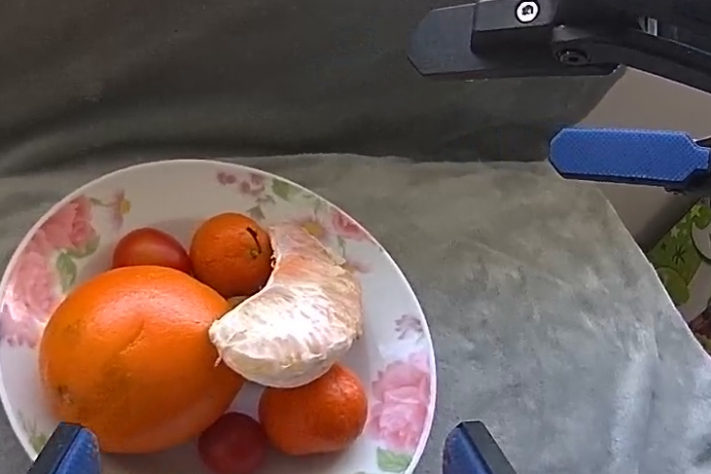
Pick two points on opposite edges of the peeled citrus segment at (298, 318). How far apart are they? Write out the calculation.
True size: about 3.6 cm
Opposite edges: (257, 293), (348, 348)
Size in the image = sqrt((348 - 257)^2 + (348 - 293)^2) = 106 px
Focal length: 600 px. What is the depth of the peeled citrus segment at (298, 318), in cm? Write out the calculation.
Depth = focal length * true size / size in the image = 600 * 3.6 / 106 = 20.4 cm
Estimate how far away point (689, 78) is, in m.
0.099
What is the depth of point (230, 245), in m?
0.248
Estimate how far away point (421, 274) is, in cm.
32.1
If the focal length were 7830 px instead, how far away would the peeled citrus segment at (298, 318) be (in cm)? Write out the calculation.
Depth = focal length * true size / size in the image = 7830 * 3.6 / 106 = 265.9 cm
